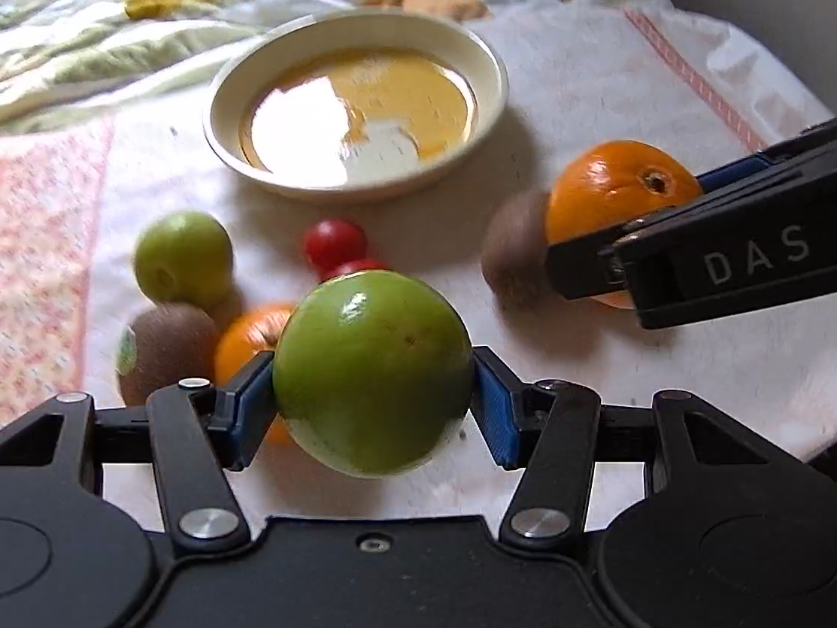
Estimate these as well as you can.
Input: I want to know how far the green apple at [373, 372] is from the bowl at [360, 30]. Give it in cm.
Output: 36.3 cm.
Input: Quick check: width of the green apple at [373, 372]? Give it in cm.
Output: 4.6 cm.
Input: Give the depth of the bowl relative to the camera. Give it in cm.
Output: 42.4 cm.
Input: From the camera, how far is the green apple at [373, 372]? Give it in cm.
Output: 11.5 cm.
